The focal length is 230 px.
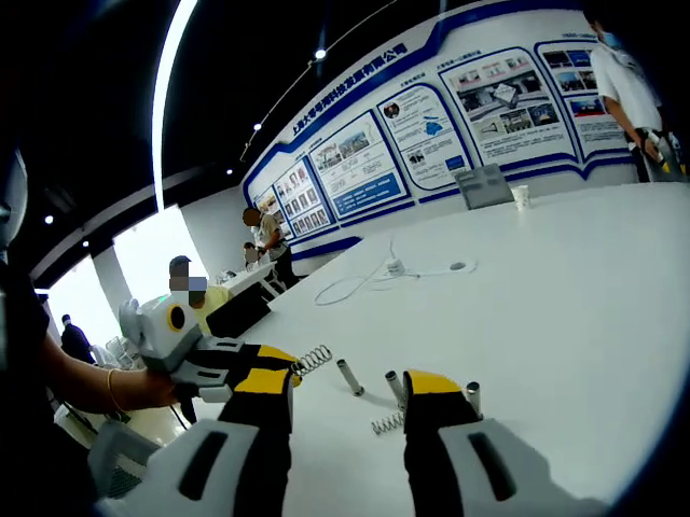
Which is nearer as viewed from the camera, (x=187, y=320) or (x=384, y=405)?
(x=187, y=320)

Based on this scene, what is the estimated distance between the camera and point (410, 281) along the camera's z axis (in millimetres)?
530

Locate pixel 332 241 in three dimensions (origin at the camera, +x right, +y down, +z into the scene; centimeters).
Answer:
(-25.7, -38.3, 349.6)

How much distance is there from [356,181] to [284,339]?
2.480m

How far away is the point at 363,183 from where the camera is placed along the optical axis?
260.2 cm

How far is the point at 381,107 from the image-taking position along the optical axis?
76.11 inches

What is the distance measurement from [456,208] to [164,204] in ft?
16.484

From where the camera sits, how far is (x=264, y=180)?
3823 mm

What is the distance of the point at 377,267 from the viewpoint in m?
0.729

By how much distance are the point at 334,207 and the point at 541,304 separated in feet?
9.951

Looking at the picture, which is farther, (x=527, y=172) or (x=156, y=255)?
(x=156, y=255)

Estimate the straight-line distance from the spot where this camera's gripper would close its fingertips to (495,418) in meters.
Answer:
0.161

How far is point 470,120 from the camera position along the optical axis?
1.484 meters

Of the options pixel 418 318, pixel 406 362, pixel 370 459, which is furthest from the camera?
pixel 418 318

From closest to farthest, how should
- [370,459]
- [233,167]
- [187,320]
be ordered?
[370,459] < [187,320] < [233,167]

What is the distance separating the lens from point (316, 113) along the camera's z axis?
243.3cm

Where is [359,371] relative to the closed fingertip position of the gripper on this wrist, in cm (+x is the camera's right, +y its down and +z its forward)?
(1.1, 9.3, 18.5)

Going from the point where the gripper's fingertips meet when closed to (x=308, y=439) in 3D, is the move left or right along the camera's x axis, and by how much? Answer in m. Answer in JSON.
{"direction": "left", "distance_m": 0.053}

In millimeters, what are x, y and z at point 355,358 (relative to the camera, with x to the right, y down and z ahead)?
(10, 149, 346)

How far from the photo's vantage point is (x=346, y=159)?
2.565 m

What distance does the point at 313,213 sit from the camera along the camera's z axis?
11.295 ft

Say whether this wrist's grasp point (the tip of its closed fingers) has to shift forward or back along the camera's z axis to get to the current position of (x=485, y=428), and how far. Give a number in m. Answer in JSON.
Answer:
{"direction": "back", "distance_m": 0.070}

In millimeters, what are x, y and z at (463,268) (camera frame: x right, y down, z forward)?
(257, 5, 466)

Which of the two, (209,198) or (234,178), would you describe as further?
(234,178)

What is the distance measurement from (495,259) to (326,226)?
311.3 cm

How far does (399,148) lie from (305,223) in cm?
209.2

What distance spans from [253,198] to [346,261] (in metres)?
4.203
